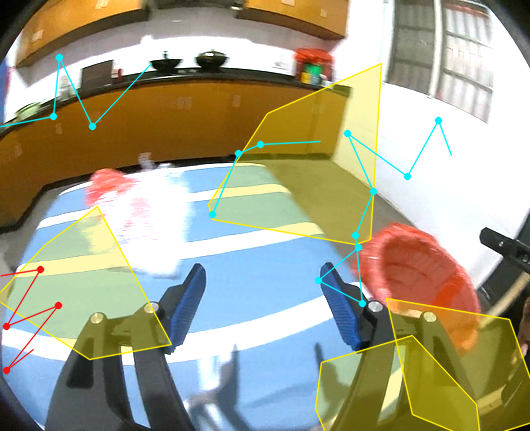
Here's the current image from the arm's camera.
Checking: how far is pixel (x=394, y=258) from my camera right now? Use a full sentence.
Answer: Pixel (x=394, y=258) is at a depth of 0.36 metres.
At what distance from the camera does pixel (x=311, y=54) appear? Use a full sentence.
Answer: The image puts pixel (x=311, y=54) at a depth of 1.61 metres.
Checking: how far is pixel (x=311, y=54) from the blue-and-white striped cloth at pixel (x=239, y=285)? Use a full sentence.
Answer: The actual distance between pixel (x=311, y=54) and the blue-and-white striped cloth at pixel (x=239, y=285) is close to 2.35 metres.
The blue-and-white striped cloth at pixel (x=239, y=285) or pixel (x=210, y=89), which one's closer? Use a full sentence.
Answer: For pixel (x=210, y=89) versus the blue-and-white striped cloth at pixel (x=239, y=285), closer to the camera is the blue-and-white striped cloth at pixel (x=239, y=285).
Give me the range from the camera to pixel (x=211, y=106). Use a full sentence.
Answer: Measured from the camera, pixel (x=211, y=106) is 1.37 metres away.
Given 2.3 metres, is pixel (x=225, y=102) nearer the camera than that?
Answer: yes
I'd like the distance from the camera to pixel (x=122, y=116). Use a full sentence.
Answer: From the lens, pixel (x=122, y=116) is about 1.12 metres away.
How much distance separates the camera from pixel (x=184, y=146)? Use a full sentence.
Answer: Along the camera's viewing axis, pixel (x=184, y=146) is 1.49 metres out.
